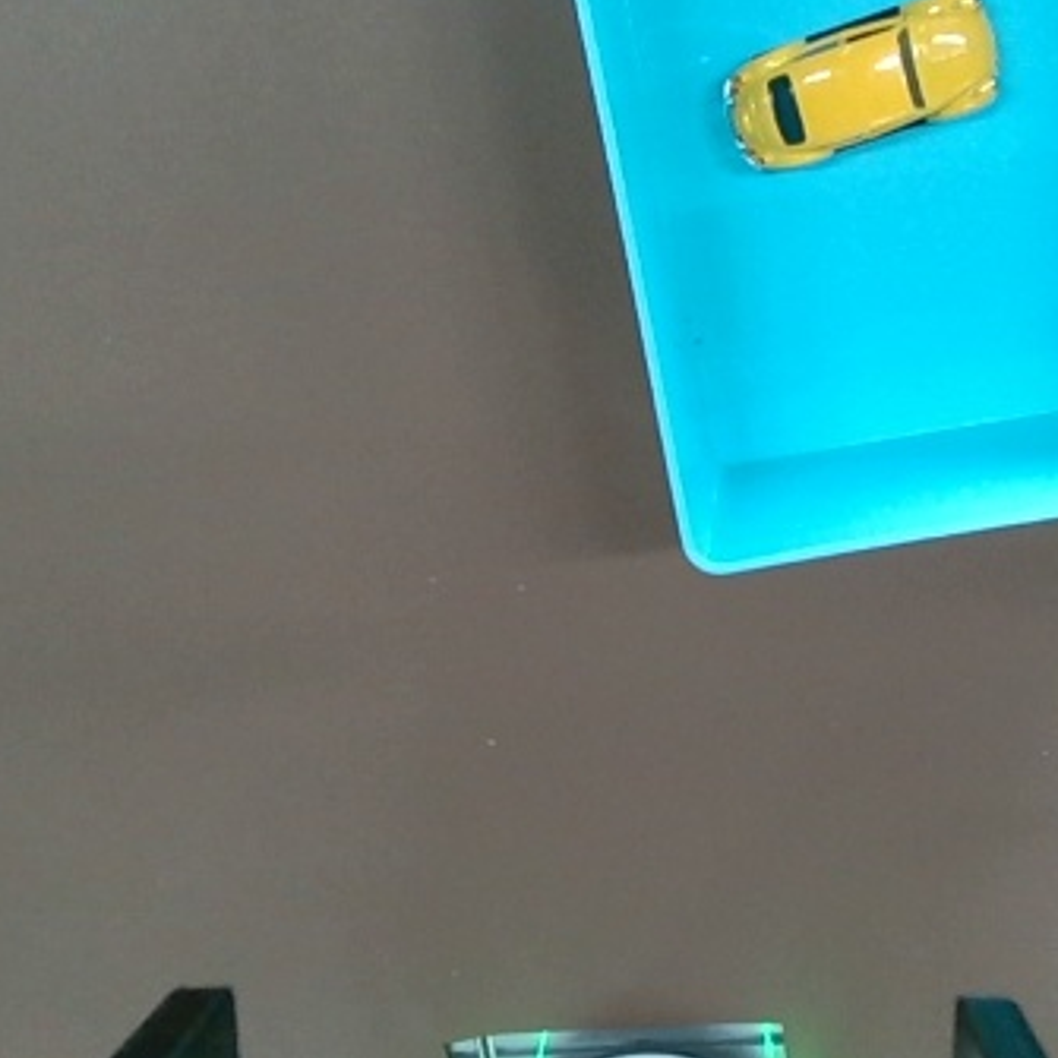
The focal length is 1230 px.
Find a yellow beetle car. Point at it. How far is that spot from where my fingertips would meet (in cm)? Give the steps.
Where the fingertips would meet: pixel (605, 1024), depth ≈ 16.4 cm
Yellow beetle car: pixel (901, 67), depth ≈ 46.8 cm
Ahead = object depth - fingertip depth = 46.8 - 16.4 = 30.4 cm
Right of the fingertips ≈ 9.4 cm
Down from the fingertips ≈ -25.7 cm
Straight-line distance = sqrt(ahead^2 + right^2 + down^2) = sqrt(30.4^2 + 9.4^2 + (-25.7)^2) = 40.9 cm
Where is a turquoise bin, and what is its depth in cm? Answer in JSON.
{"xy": [1012, 314], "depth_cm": 54.0}
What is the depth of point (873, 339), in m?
0.55
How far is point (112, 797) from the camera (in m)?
0.65
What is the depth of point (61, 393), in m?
0.56
